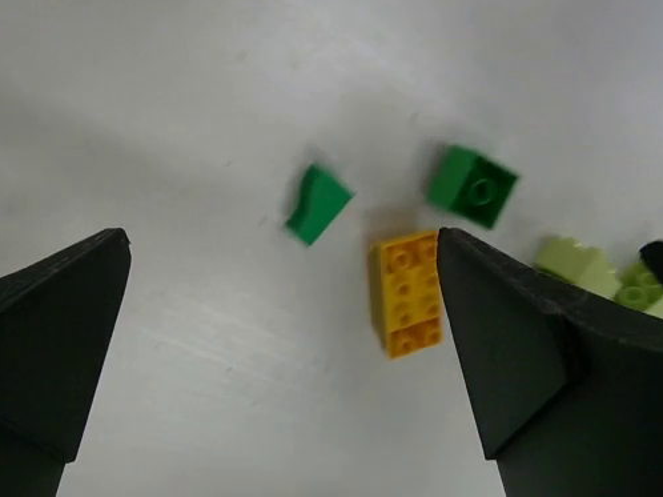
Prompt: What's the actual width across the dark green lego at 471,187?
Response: 37 millimetres.

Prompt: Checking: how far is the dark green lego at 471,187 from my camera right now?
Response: 250 millimetres.

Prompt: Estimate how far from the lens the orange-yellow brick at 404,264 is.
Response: 247 millimetres.

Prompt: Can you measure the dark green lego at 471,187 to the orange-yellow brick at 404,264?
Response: 49 millimetres.

